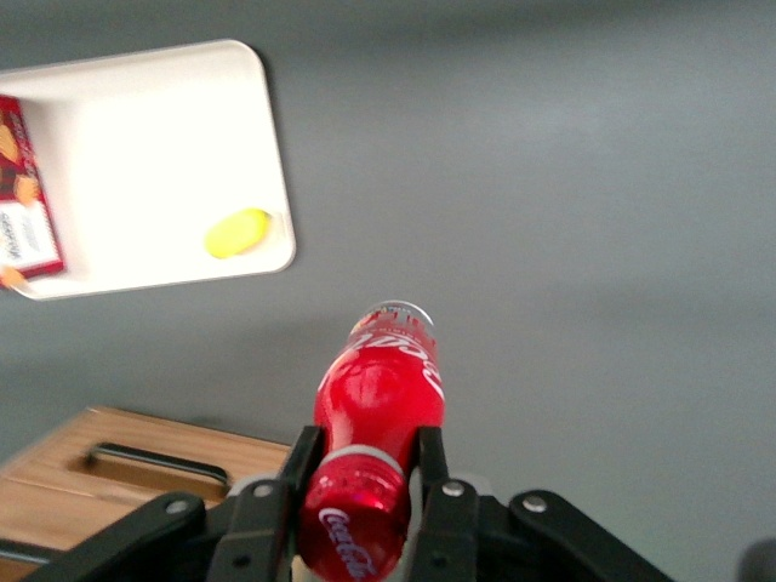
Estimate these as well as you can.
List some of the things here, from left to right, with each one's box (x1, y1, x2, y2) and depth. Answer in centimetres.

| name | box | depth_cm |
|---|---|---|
| white tray | [0, 40, 296, 299] | 55.5 |
| red snack box | [0, 95, 65, 287] | 54.7 |
| yellow lemon | [205, 209, 272, 258] | 54.1 |

